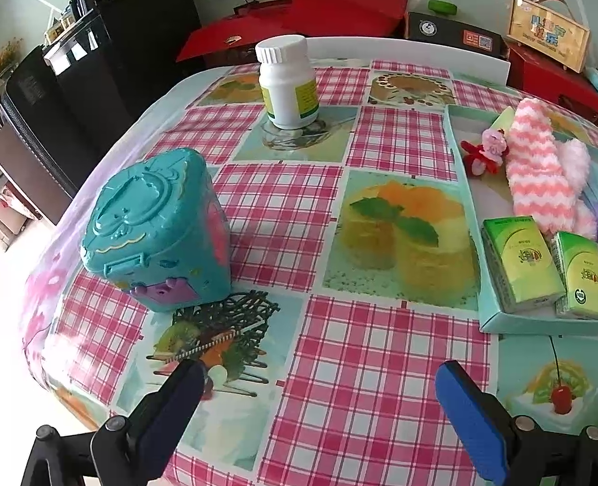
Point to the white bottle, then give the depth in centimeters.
x=288, y=84, 25.6 centimeters
